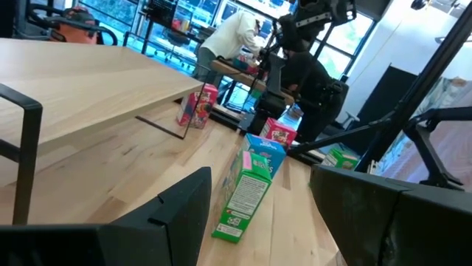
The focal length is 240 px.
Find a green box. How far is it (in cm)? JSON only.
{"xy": [340, 159], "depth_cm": 59.2}
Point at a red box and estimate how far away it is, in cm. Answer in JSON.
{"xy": [276, 131], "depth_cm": 61.1}
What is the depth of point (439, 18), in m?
3.47
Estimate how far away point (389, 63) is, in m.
3.79
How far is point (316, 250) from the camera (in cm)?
42.8
